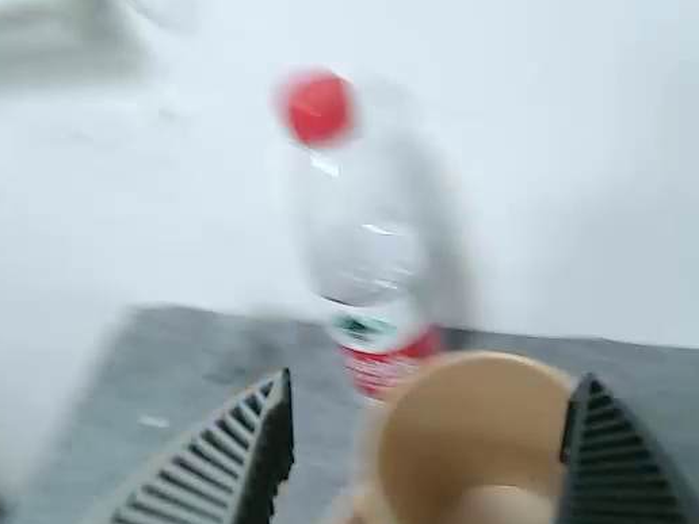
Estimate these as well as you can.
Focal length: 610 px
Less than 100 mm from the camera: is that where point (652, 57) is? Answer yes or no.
no
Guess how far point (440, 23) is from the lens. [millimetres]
roughly 267 mm
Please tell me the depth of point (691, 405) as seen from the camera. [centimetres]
roughly 32.9 cm
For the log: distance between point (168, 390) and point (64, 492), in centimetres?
roughly 7.7 cm
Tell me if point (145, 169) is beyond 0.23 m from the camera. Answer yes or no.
yes
